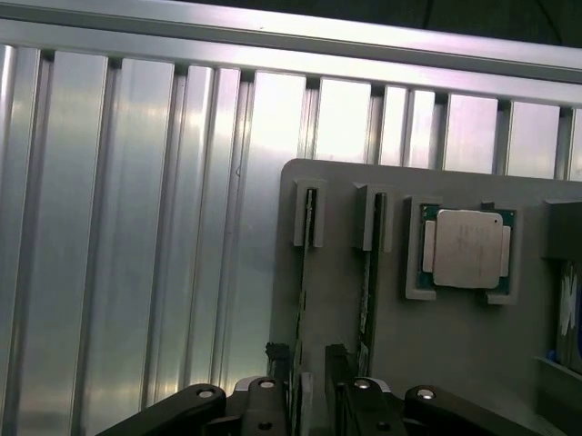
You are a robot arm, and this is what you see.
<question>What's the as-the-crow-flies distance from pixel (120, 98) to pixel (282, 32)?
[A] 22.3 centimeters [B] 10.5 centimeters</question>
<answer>B</answer>
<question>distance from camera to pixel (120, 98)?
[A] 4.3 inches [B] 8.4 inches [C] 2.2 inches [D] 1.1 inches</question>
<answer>B</answer>
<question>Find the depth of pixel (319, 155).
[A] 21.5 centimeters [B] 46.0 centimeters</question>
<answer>A</answer>
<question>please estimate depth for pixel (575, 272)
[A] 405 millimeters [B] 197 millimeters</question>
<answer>B</answer>
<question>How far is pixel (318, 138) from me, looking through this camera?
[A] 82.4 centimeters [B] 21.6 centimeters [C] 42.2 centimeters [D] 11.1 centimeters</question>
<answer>B</answer>
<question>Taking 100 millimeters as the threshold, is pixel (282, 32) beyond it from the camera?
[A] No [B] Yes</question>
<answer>B</answer>
